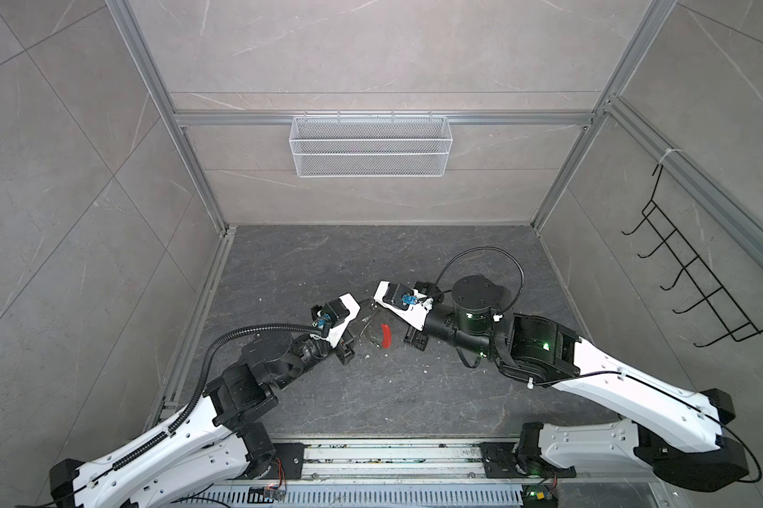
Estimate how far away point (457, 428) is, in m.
0.798
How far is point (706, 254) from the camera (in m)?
0.667
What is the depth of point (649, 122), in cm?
79.0
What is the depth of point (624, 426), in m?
0.515
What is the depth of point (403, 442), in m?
0.783
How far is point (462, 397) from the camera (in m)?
0.845
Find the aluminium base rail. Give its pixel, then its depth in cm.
(394, 469), 74.5 cm
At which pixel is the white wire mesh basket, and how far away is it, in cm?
(336, 154), 94.8 cm
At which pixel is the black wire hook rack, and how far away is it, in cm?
(689, 263), 68.9 cm
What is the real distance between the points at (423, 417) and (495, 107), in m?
0.844
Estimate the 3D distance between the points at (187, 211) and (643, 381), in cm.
113.6
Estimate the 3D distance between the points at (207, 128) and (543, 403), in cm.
118.7
